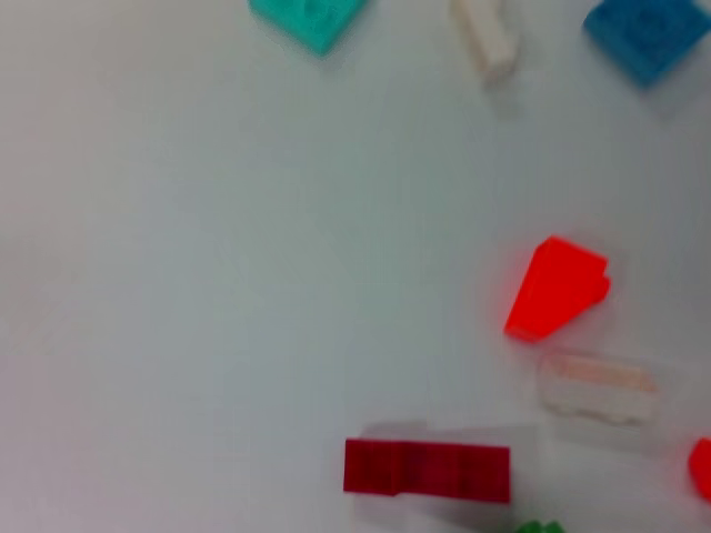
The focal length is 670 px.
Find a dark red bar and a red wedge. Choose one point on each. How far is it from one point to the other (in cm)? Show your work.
Dark red bar: at (428, 468), depth ~ 19.7 cm
Red wedge: at (554, 290), depth ~ 20.2 cm
Difference in the image plane ~ 6.4 cm
Depth difference = 20.2 - 19.7 = 0.5 cm
Straight-line distance = sqrt(difference in the image plane**2 + depth difference**2) = sqrt(6.4**2 + 0.5**2) = 6.4 cm
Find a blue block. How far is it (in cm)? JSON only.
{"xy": [651, 38], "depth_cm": 22.7}
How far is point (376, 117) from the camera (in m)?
0.232
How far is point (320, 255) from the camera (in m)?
0.220
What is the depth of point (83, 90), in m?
0.232
